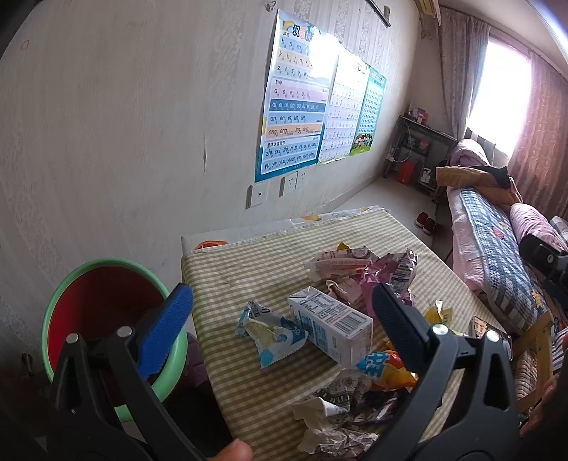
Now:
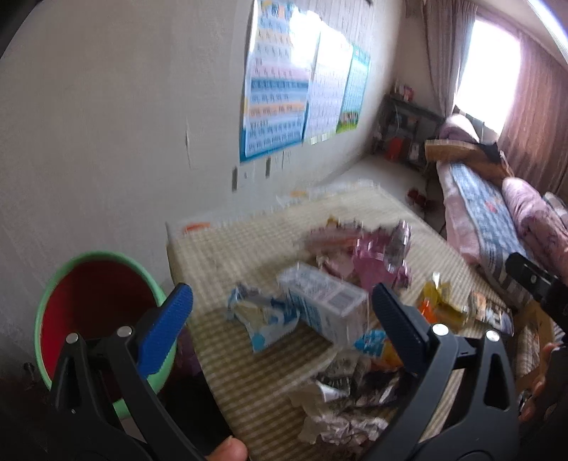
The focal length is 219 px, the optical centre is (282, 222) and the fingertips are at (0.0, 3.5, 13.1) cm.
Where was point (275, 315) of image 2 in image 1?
[284, 334]
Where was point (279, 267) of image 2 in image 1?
[290, 289]
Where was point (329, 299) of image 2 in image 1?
[336, 321]
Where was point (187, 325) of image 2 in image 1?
[198, 337]
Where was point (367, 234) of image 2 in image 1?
[376, 259]
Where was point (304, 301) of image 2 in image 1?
[313, 322]
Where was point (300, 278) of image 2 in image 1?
[310, 300]
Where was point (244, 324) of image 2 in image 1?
[254, 340]
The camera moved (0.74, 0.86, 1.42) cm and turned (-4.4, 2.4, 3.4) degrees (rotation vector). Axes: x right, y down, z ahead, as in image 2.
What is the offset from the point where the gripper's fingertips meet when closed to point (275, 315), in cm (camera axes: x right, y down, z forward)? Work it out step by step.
In image 1: (284, 334)
Lens distortion: small
Without the rotation = (284, 334) rotated by (4.4, -2.4, -3.4) degrees = (281, 314)
Shift in x = 281 − 275 = 6 px, too small to triangulate
Estimated depth ≈ 22.3 cm
Right of the camera ≈ -0.7 cm
Down from the camera ≈ 10.1 cm
Offset = (right, down, depth) − fingertips = (-0.7, 10.1, 22.3) − (0.0, 3.5, 13.1) = (-0.7, 6.6, 9.2) cm
Between the fingers? no
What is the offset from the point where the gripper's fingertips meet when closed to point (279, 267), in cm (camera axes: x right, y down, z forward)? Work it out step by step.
In image 1: (290, 289)
Lens distortion: small
Without the rotation = (290, 289) rotated by (4.4, -2.4, -3.4) degrees = (284, 271)
Shift in x = 284 − 279 = 5 px, too small to triangulate
Estimated depth ≈ 31.9 cm
Right of the camera = (x − centre x) × depth ÷ focal length = (279 − 282) × 31.9 ÷ 219 = -0.4 cm
Down from the camera = (y − centre y) × depth ÷ focal length = (267 − 222) × 31.9 ÷ 219 = 6.6 cm
Offset = (right, down, depth) − fingertips = (-0.4, 6.6, 31.9) − (0.0, 3.5, 13.1) = (-0.4, 3.1, 18.8) cm
Between the fingers? no
